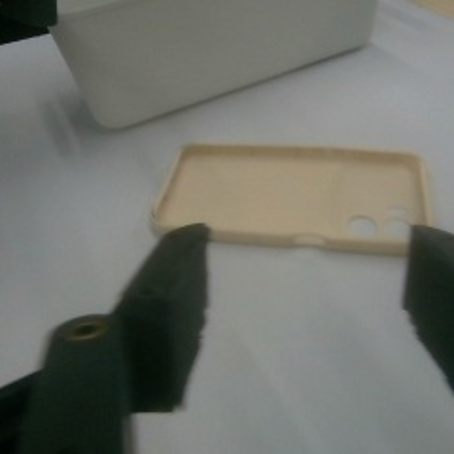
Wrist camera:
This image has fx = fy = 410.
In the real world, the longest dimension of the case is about 170 millimetres.
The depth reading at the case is 267 millimetres.
